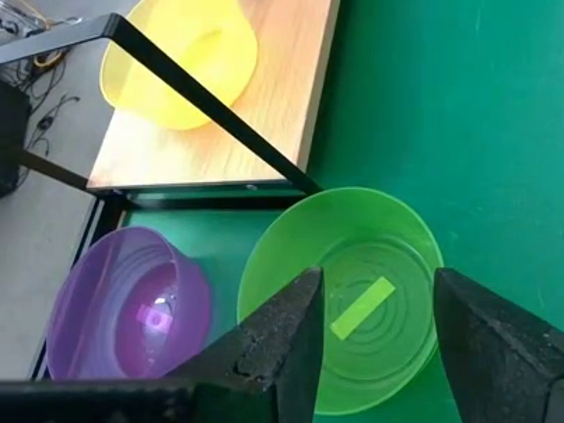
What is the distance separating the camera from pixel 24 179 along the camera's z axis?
7.308 ft

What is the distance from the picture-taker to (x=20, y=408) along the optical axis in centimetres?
3.8

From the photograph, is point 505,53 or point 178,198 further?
point 178,198

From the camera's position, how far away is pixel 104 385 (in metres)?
0.04

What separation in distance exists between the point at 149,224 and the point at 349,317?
8.11 inches

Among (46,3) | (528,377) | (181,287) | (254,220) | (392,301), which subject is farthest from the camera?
(46,3)

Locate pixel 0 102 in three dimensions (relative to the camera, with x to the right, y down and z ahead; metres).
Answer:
(-1.309, -0.510, 2.284)

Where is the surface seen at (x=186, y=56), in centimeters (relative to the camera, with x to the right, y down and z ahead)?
(-7.6, -12.6, 38.0)

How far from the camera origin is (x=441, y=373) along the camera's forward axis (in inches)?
9.22

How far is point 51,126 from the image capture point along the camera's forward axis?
2.29 metres

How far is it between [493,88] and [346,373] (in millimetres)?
200

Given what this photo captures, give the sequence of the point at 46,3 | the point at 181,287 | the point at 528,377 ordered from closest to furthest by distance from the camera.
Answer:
the point at 528,377, the point at 181,287, the point at 46,3

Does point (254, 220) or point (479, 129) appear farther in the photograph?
point (254, 220)

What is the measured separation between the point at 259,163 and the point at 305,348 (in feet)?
0.76

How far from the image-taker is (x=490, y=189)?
25.6 centimetres

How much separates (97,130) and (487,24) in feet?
6.67

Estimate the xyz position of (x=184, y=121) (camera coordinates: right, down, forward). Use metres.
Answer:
(-0.070, -0.066, 0.342)

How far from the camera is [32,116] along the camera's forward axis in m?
2.42

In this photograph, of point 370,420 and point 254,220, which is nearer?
point 370,420

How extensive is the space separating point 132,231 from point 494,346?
1.033 feet

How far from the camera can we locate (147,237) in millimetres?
347

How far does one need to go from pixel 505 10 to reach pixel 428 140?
0.11 meters

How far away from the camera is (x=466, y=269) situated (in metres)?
0.25
